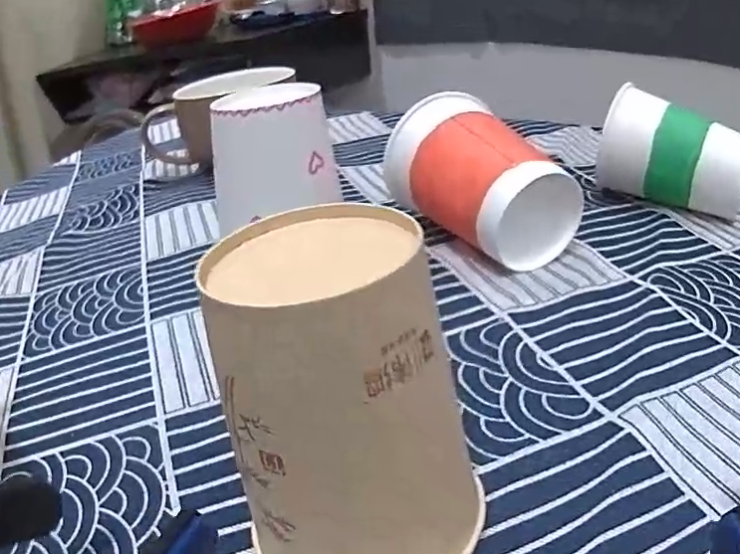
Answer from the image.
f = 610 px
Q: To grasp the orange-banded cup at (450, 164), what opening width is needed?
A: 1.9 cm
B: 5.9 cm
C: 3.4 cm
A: B
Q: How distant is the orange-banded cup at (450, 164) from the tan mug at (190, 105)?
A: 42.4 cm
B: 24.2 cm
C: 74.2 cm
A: B
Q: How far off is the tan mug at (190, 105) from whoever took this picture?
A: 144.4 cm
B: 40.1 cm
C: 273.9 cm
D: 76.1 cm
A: B
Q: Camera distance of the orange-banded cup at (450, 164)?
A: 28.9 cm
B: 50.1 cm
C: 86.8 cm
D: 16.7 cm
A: A
